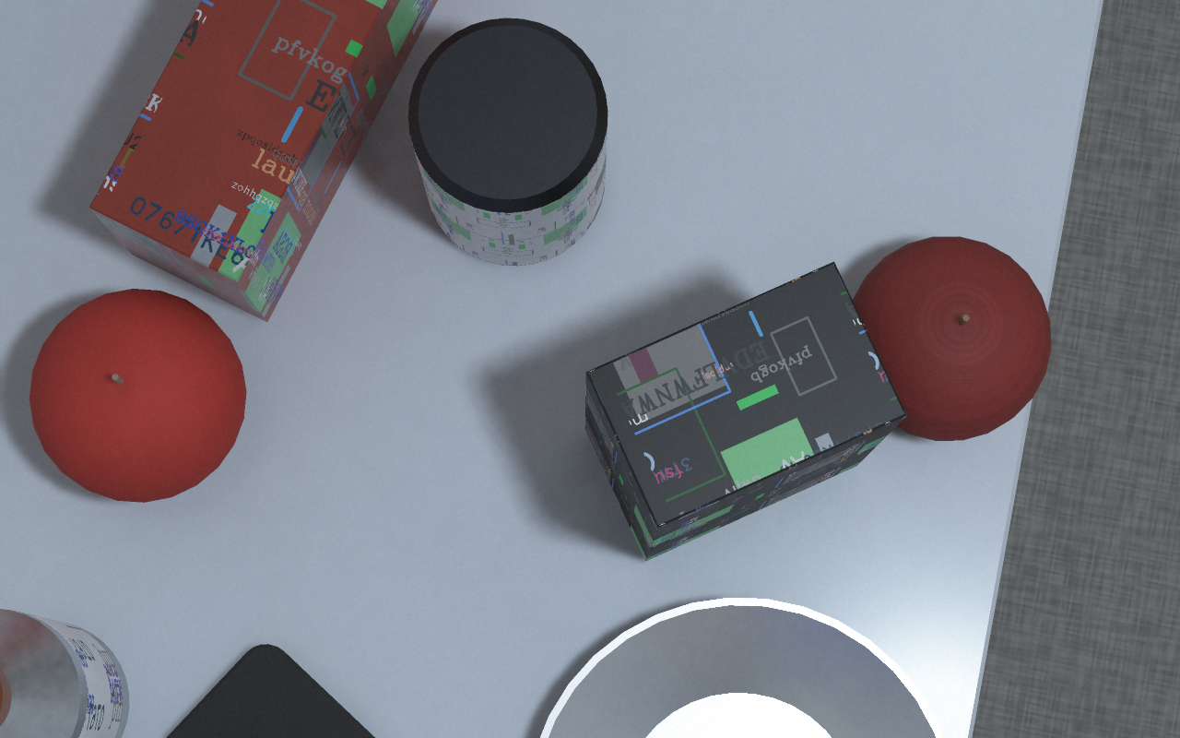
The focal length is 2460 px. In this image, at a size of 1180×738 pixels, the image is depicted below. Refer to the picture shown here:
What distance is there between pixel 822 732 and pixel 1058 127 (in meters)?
0.268

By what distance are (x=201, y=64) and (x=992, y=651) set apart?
883mm

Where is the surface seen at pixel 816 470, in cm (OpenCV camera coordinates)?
(8.4, 3.7, 91.0)

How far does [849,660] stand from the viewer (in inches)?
38.08

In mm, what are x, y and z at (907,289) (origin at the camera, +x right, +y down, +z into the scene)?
(121, -30, 939)

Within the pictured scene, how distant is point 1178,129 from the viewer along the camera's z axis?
5.581 ft

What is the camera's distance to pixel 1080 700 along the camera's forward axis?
1642mm

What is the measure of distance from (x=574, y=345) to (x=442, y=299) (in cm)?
5.8

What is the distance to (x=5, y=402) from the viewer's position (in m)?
1.000

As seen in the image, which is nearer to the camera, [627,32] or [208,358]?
[208,358]

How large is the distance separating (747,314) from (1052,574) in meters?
0.860

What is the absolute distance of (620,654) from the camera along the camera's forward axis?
0.964 metres

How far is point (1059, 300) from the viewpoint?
168.3 centimetres

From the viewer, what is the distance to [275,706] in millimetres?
974

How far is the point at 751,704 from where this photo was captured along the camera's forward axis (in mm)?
979

